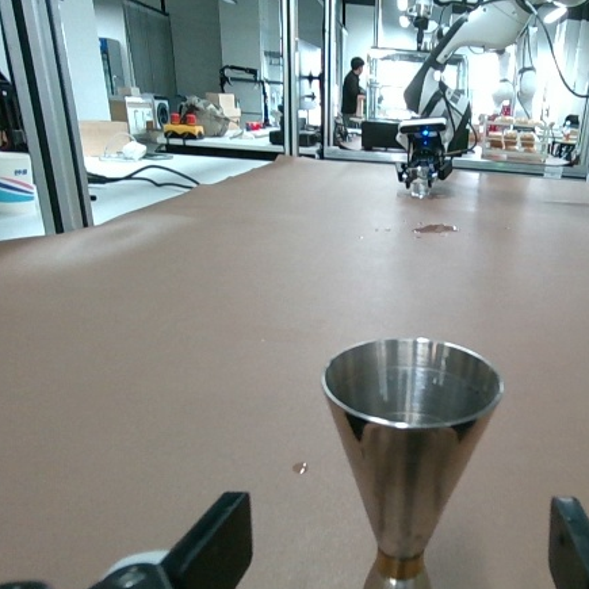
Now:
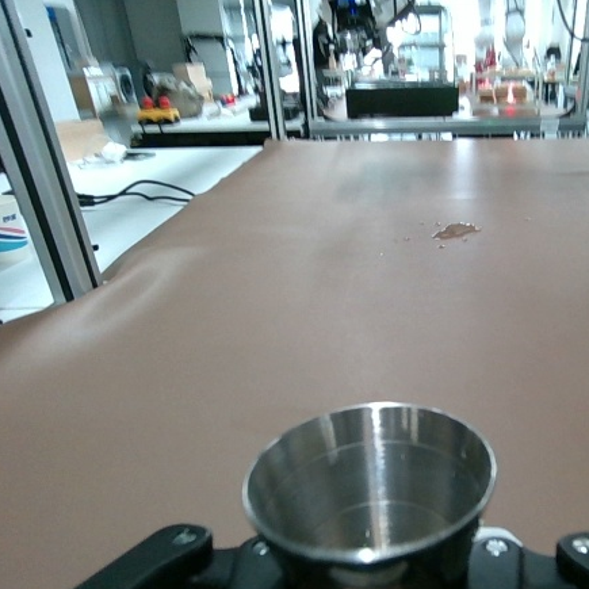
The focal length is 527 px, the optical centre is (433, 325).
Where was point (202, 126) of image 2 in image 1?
[223, 143]
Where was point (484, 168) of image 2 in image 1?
[477, 192]
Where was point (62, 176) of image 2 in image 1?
[71, 120]
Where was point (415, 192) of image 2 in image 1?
[407, 201]
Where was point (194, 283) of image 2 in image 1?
[180, 239]
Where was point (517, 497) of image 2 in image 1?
hidden
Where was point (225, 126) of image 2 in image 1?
[245, 145]
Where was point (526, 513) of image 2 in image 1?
hidden
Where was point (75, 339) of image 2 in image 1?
[57, 262]
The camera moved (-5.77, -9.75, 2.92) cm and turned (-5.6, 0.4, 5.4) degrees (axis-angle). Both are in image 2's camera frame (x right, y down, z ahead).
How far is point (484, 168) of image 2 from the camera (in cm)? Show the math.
Match in image 1: (477, 192)
Lens distortion: small
Without the rotation = (477, 192) rotated by (5.6, -0.4, -5.4) degrees = (459, 132)
Shift in y = 132 - 168 = -36 px
Pixels from centre = 132 - 325 = -193 px
Depth = (focal length * move down - pixels from centre * move ahead) / shift = (527 * (-9.75) - (-193) * 2.92) / (-36) = (-5138.25 - (-563.56)) / (-36) = -4574.69 / (-36) = 127.1 cm
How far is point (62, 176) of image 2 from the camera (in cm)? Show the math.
Match in image 1: (71, 120)
Lens distortion: small
Without the rotation = (71, 120) rotated by (5.6, -0.4, -5.4) degrees = (29, 95)
Shift in y = 95 - 176 = -81 px
Pixels from centre = 95 - 325 = -230 px
Depth = (focal length * move down - pixels from centre * move ahead) / shift = (527 * (-9.75) - (-230) * 2.92) / (-81) = (-5138.25 - (-671.6)) / (-81) = -4466.65 / (-81) = 55.1 cm
